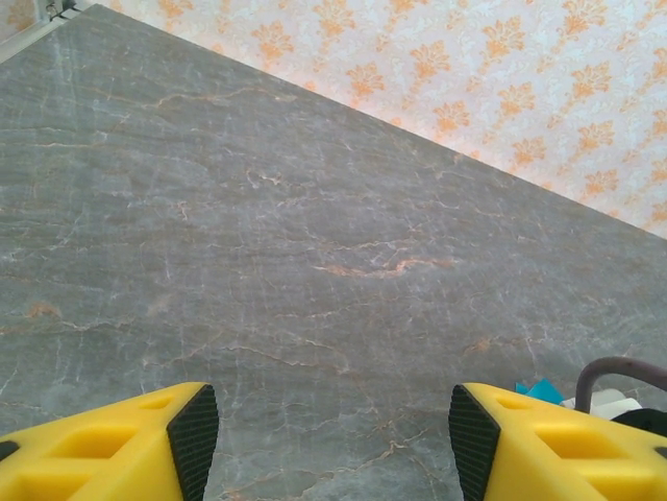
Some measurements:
deeper object, pixel (x=380, y=94) vs pixel (x=528, y=418) = pixel (x=380, y=94)
pixel (x=454, y=263) z-depth = 47.2 cm
depth to pixel (x=38, y=383) = 25.7 cm
